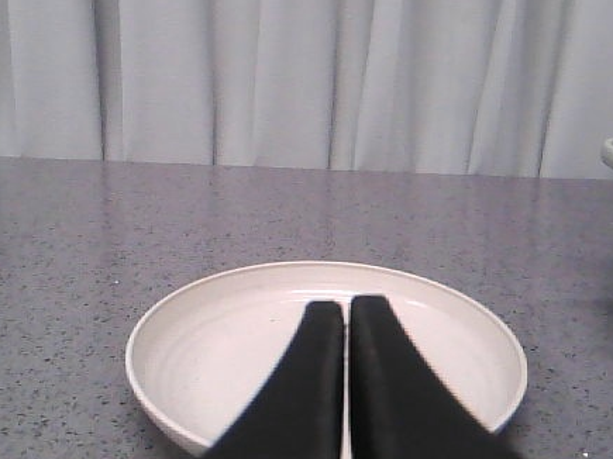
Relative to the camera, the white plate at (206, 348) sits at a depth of 386 millimeters.
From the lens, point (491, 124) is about 759 millimeters away.
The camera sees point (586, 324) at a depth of 448 millimeters.
